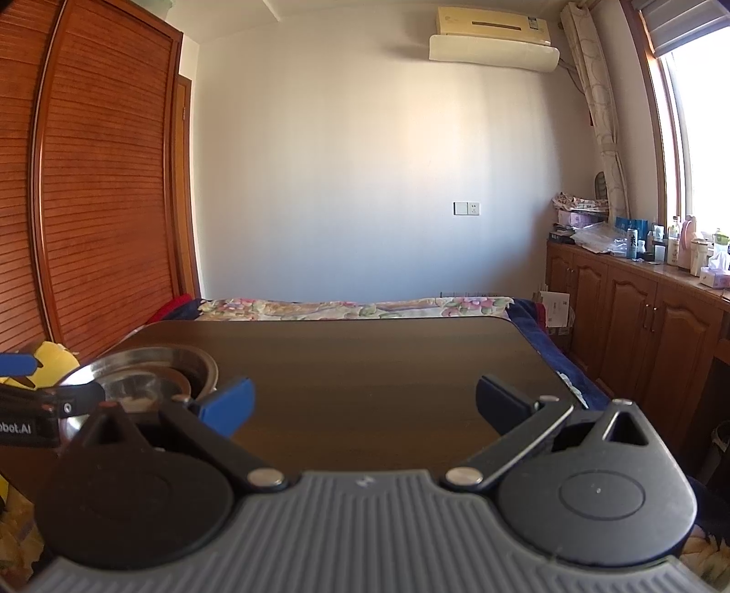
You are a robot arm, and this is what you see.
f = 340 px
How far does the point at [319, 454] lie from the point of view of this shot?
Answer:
256 millimeters
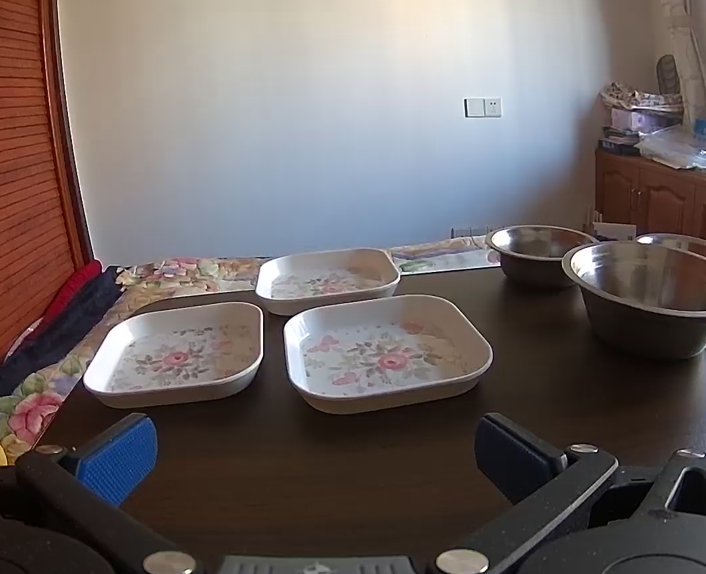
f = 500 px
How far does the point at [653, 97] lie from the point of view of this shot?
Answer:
1786 millimeters
